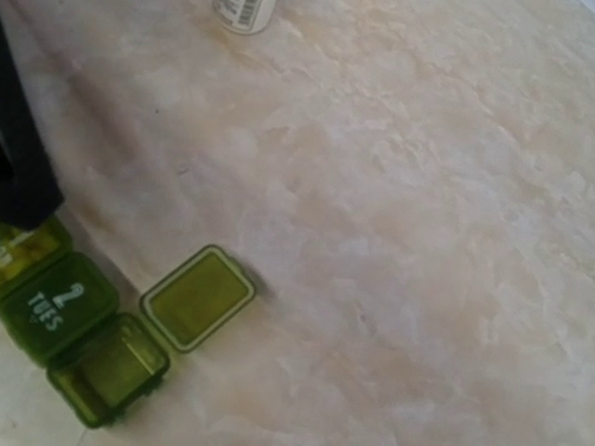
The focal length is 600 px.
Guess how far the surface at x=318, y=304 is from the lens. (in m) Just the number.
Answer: 0.271
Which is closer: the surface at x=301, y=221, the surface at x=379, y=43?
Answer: surface at x=301, y=221
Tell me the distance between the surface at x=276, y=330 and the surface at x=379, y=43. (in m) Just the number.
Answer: 0.204
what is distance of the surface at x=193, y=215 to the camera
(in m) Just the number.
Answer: 0.273
